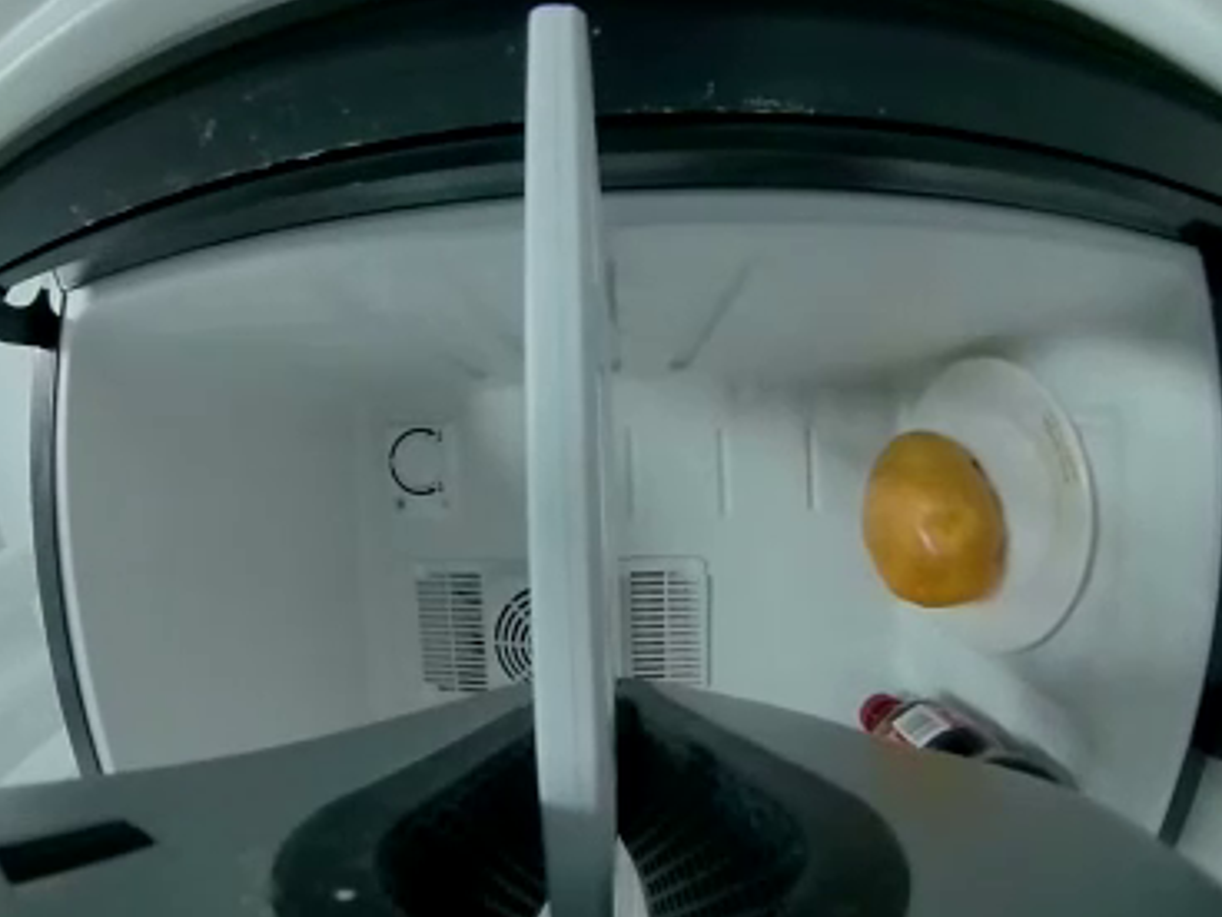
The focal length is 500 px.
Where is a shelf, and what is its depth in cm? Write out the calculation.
Location: (562, 589)
Edges: (528, 584), (611, 581)
Size in the image = √((611 - 528)² + (584 - 581)²) = 83 px
Actual size ≈ 1.2 cm
Depth = focal length × actual size / size in the image = 500 × 1.2 / 83 = 7.2 cm
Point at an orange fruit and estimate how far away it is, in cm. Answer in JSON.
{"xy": [938, 523], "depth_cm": 21.8}
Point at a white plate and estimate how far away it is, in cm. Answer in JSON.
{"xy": [1044, 486], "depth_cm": 19.0}
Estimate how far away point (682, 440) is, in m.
0.329
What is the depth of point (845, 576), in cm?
31.8
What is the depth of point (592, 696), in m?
0.071
